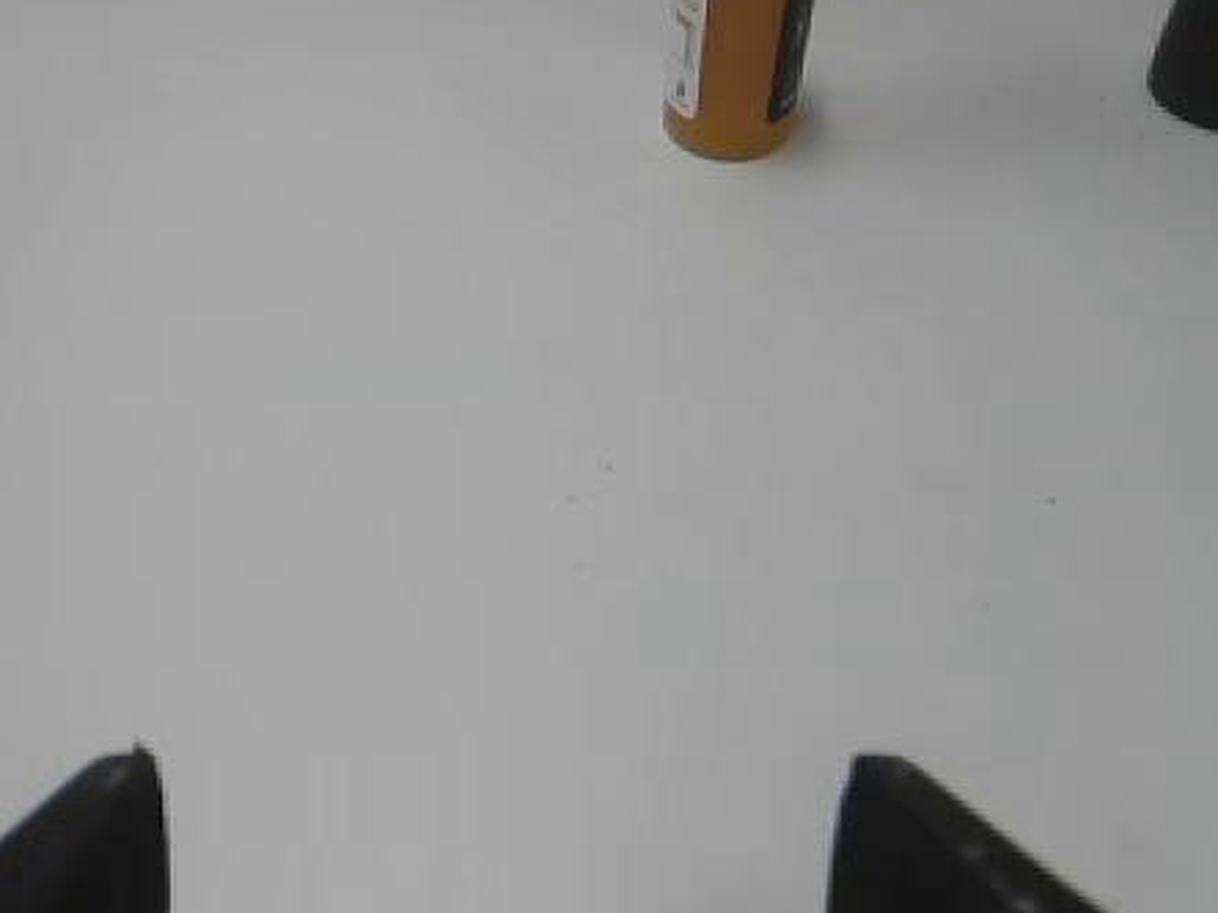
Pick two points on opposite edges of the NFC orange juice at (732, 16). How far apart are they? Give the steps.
Actual span ~ 4.8 cm
Edges: (674, 13), (808, 21)
Apparent span = sqrt((808 - 674)**2 + (21 - 13)**2) = 134 px
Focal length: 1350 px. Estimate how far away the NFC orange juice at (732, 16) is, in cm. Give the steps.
Depth = focal length * actual span / apparent span = 1350 * 4.8 / 134 = 48.4 cm
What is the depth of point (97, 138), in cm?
55.1
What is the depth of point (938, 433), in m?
0.431
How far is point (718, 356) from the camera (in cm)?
45.8
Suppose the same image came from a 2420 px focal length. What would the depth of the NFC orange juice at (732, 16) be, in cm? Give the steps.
Depth = focal length * actual span / apparent span = 2420 * 4.8 / 134 = 86.7 cm
